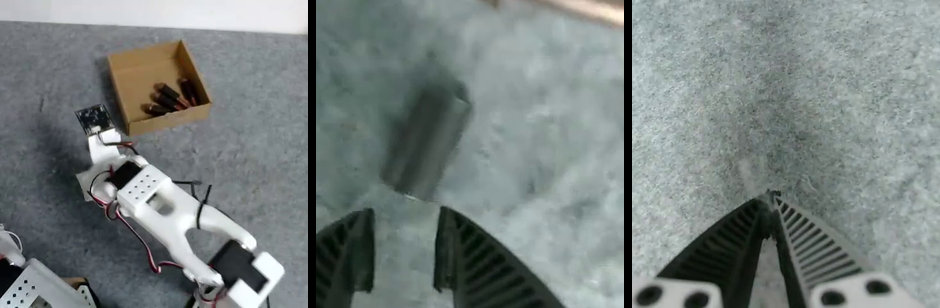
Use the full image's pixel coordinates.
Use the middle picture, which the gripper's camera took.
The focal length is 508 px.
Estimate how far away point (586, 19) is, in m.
0.157
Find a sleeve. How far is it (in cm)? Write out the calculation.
Location: (424, 142)
Opposite edges: (399, 192), (452, 81)
Span in the image = √((452 − 399)² + (192 − 81)²) = 123 px
Real span ≈ 4.0 cm
Distance from the camera = focal length × real span / span in the image = 508 × 4.0 / 123 = 16.5 cm
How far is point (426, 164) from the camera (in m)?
0.156
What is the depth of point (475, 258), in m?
0.110
